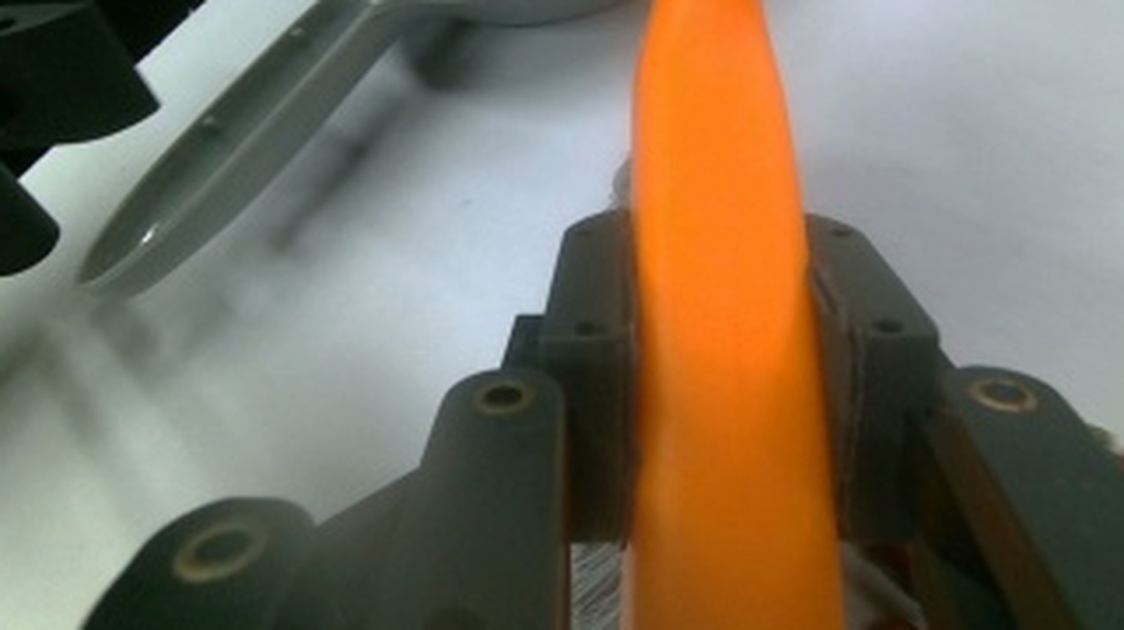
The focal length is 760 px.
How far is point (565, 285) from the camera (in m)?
0.084
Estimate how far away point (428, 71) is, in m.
0.239
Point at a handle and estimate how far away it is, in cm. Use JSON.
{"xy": [236, 148], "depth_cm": 19.2}
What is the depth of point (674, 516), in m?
0.075
